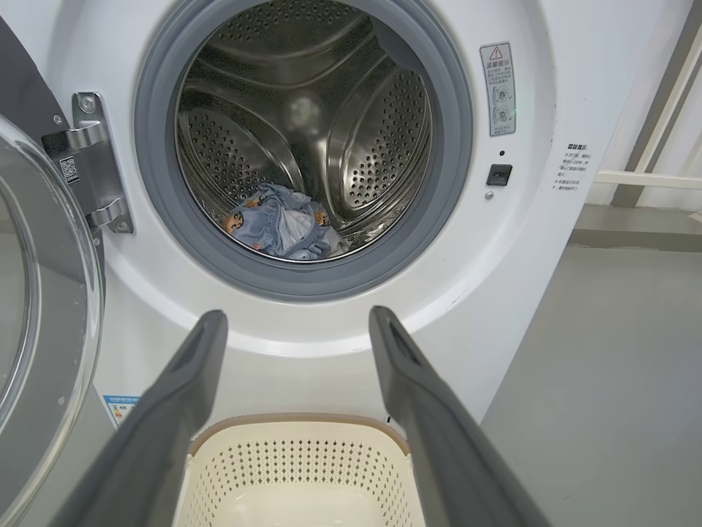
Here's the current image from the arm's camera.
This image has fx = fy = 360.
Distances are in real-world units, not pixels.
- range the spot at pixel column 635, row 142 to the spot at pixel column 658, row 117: 3.7 in
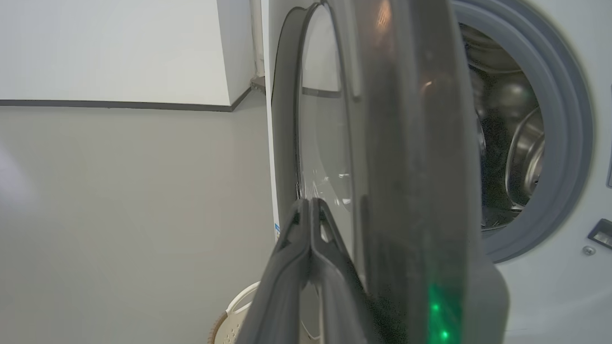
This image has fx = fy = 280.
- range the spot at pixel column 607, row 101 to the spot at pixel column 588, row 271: 5.3 in
